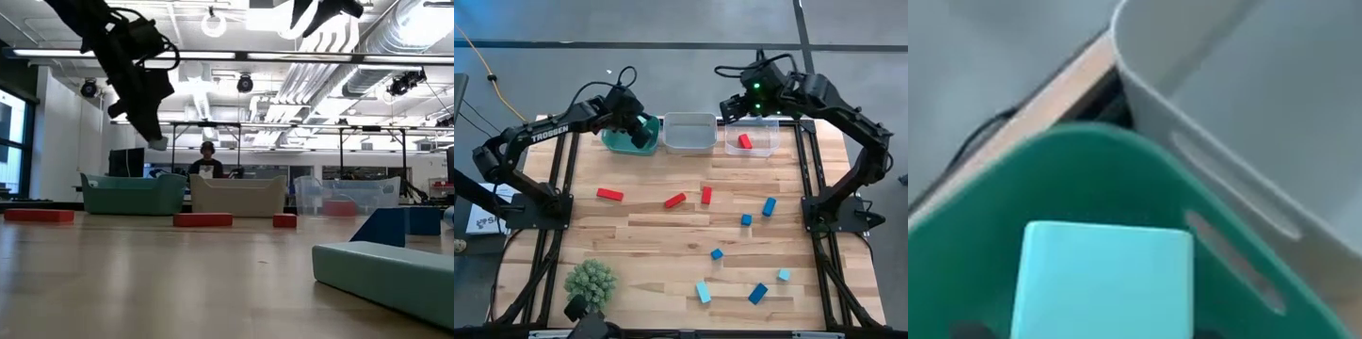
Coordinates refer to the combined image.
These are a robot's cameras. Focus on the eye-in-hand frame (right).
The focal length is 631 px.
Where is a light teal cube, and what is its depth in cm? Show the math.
Pixel: (1104, 313)
Edges: (1012, 326), (1192, 337)
Size in pixels = √((1192 − 1012)² + (337 − 326)²) = 180 px
Actual size ≈ 2.8 cm
Depth = focal length × actual size ÷ size in pixels = 631 × 2.8 ÷ 180 = 9.8 cm
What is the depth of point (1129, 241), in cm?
10.5
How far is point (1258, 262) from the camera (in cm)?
19.3
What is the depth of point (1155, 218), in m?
0.229
